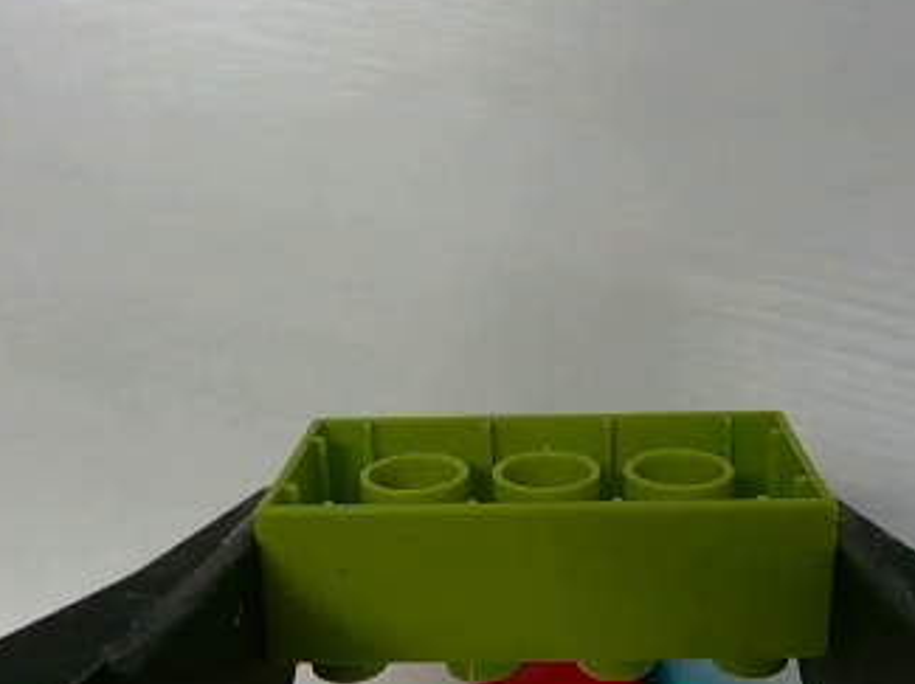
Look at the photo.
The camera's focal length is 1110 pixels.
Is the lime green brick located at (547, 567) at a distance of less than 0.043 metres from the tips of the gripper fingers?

Yes

